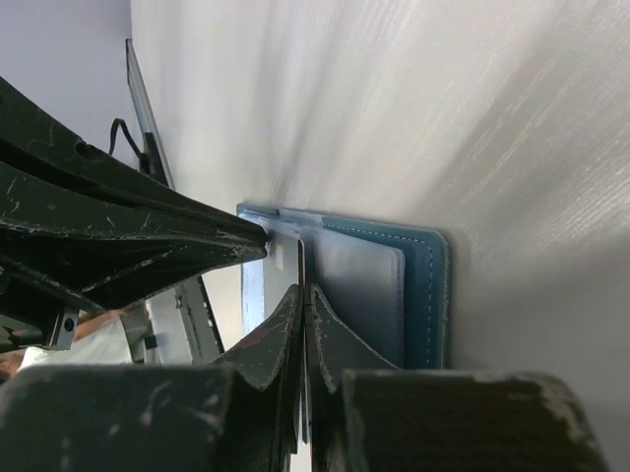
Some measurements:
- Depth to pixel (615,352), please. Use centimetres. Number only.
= 6.6
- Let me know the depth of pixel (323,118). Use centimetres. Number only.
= 13.8
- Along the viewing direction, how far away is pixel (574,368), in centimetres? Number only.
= 7.3
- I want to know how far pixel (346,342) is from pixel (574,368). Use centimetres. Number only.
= 4.5
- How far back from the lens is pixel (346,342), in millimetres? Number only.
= 90
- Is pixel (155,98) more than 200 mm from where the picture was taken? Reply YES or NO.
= YES
